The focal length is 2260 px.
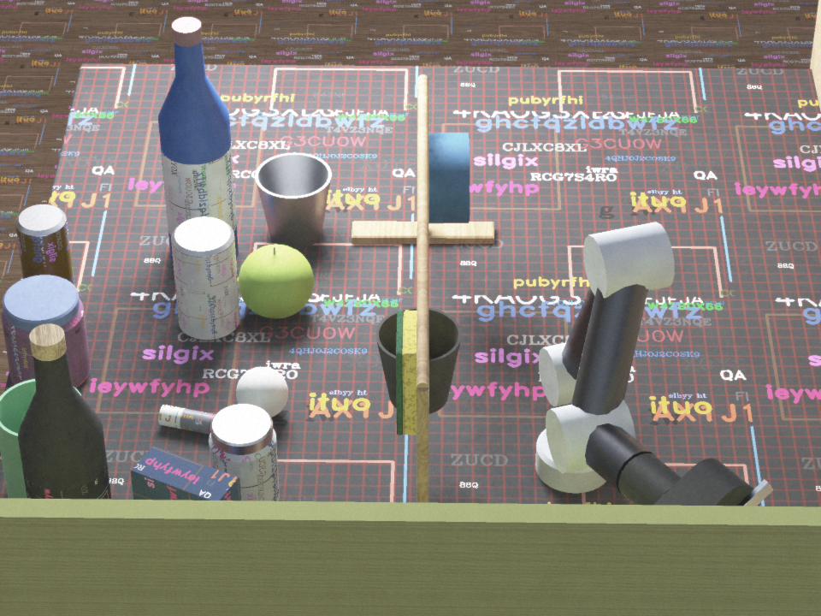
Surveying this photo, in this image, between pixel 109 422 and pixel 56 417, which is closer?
pixel 56 417

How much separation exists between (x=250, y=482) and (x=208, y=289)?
10.99 inches

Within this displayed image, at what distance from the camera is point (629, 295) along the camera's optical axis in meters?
1.949

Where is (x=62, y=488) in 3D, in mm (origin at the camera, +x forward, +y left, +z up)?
(2022, 311, -162)

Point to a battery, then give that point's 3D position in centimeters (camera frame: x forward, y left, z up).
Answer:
(186,418), at (229.0, 22.8, -11.2)

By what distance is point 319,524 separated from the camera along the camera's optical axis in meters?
1.705

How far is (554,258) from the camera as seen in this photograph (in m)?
2.518

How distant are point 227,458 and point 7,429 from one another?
20.9 centimetres

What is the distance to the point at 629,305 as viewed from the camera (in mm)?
1950

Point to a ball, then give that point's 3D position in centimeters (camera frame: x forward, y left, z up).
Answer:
(262, 389), at (228.1, 14.9, -8.2)

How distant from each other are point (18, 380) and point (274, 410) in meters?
0.272

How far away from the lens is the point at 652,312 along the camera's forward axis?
244.5cm

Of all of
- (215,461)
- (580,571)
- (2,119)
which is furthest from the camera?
(2,119)

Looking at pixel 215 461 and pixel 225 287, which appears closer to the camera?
pixel 215 461

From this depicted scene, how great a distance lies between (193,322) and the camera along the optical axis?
7.852ft

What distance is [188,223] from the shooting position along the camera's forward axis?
236.9 centimetres

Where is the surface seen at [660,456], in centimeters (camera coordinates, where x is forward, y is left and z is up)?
(227.2, -25.2, -14.9)

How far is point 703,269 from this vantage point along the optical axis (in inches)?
98.54

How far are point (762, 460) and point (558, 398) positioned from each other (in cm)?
25.2
